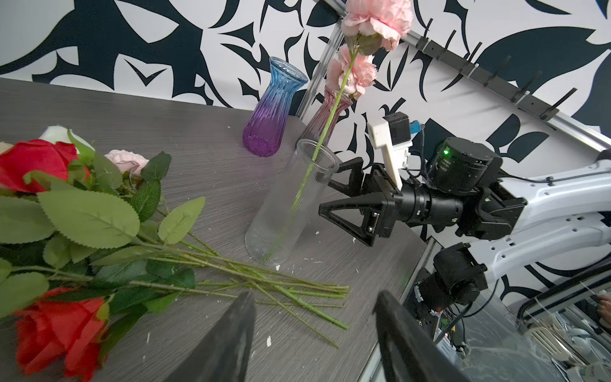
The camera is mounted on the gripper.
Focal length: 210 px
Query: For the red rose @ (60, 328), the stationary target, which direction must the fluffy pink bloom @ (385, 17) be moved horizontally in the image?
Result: Left.
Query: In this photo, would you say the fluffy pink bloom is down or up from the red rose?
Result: Up.
